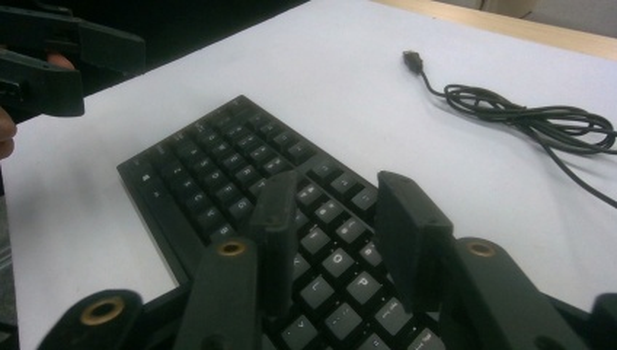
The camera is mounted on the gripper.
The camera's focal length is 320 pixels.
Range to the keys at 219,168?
Somewhere near 23.5 centimeters.
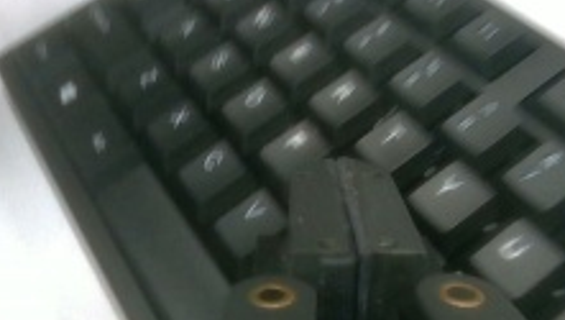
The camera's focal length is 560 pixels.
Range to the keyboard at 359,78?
Somewhere near 14.9 centimeters.
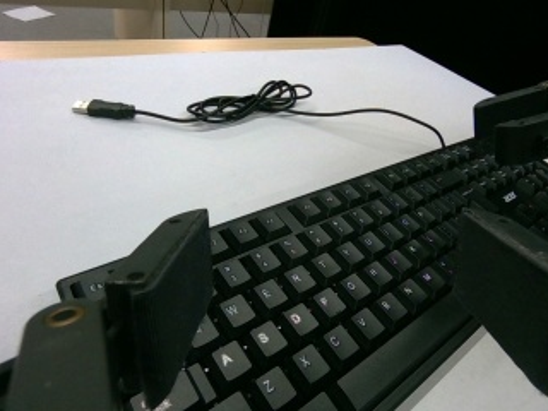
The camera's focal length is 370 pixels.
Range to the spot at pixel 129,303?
Somewhere near 6.9 centimeters.
